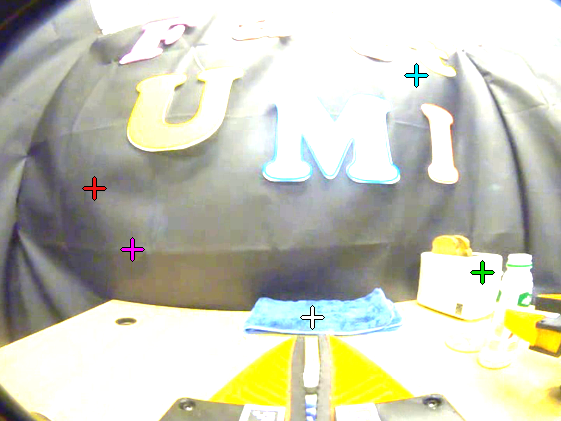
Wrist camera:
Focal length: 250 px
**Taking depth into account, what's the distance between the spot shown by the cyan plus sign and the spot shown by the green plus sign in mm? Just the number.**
823

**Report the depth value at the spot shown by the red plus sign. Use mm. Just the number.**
591

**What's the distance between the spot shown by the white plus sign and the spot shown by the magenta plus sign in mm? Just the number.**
511

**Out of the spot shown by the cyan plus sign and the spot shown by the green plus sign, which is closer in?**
spot shown by the green plus sign

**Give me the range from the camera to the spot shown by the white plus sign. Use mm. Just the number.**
497

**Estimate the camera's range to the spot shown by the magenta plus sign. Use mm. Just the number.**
592

